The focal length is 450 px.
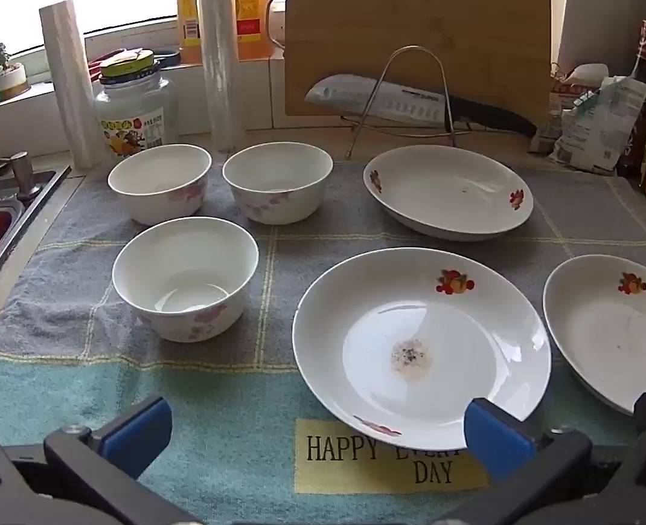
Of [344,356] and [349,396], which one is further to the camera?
[344,356]

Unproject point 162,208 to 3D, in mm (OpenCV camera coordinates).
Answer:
(-155, -54, 416)

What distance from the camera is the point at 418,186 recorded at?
0.497 meters

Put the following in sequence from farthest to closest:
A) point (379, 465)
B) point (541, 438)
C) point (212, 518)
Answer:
point (379, 465) → point (212, 518) → point (541, 438)

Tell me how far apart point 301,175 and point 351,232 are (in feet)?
0.299

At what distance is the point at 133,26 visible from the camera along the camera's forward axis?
631 millimetres

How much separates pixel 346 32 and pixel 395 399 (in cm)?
43.4

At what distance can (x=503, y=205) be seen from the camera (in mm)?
465

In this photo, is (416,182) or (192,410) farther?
(416,182)

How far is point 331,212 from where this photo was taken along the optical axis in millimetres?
465

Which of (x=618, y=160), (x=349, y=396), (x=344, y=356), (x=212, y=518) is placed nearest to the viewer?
(x=212, y=518)

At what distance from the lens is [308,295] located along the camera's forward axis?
323mm

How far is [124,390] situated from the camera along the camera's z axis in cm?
29.2

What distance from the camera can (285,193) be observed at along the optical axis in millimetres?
398

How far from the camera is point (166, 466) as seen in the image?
0.250 metres

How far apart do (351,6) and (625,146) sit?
0.421 m

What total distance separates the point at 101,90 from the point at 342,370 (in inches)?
19.13

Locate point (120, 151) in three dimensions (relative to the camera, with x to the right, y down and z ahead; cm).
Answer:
(-26.4, -14.9, 53.8)

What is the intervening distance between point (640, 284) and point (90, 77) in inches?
28.40

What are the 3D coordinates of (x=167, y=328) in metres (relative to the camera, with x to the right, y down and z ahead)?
(-0.108, 0.045, 0.297)

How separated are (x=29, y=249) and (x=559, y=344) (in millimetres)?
527

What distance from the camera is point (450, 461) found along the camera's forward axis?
25.4 cm
